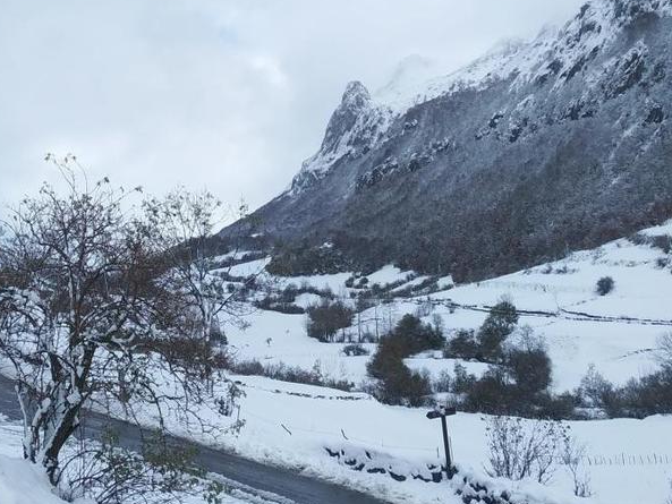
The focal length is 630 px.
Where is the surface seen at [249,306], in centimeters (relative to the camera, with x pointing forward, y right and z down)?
(6222, -854, 538)

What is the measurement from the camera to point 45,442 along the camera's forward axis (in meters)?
8.67

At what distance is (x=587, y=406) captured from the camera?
118ft

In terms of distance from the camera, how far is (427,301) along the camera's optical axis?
68.2 meters

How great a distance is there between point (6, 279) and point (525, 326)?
4611 centimetres

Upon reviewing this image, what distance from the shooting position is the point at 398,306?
235ft

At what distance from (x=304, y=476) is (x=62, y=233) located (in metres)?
10.7

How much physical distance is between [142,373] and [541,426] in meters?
19.8

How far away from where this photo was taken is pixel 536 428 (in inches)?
869

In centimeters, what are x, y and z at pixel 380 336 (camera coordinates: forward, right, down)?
(5903, 399, 782)

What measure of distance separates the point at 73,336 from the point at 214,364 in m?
2.05

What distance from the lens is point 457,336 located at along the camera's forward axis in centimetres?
5254

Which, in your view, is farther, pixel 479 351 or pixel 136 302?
pixel 479 351

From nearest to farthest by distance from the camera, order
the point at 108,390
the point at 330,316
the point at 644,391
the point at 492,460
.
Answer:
the point at 108,390, the point at 492,460, the point at 644,391, the point at 330,316

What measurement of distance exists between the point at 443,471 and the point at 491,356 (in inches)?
1333

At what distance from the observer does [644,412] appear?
32059 millimetres

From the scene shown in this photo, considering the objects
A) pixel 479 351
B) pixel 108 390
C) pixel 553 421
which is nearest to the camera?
pixel 108 390

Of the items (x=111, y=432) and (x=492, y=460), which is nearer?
(x=111, y=432)

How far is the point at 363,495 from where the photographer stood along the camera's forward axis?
15.7m

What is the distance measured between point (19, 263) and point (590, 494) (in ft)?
46.8

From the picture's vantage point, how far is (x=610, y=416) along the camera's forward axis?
32282 mm

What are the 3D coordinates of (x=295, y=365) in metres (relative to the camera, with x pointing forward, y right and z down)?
(49.44, -3.22, 8.83)

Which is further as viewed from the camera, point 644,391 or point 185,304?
point 644,391
